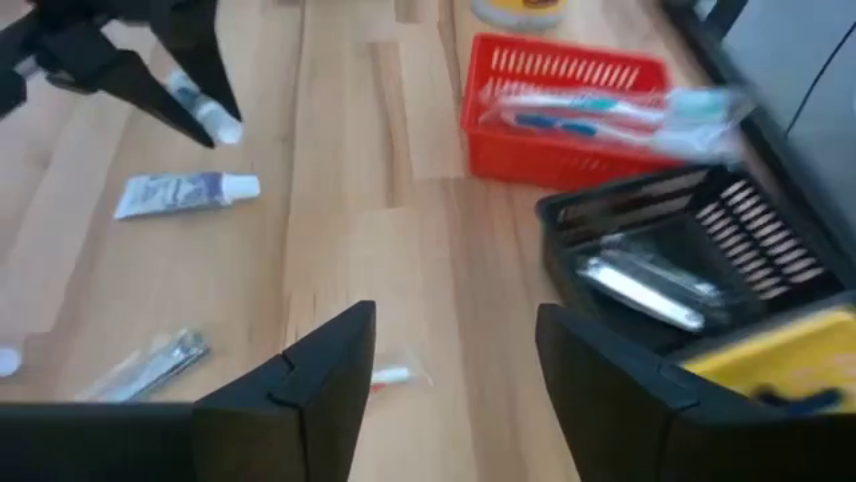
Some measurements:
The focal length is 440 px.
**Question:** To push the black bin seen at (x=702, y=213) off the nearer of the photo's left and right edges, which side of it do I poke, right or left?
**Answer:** Left.

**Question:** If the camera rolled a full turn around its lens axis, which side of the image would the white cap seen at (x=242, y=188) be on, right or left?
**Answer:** Left.

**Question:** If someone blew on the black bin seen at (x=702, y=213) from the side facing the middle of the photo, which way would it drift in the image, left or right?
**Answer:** Right.

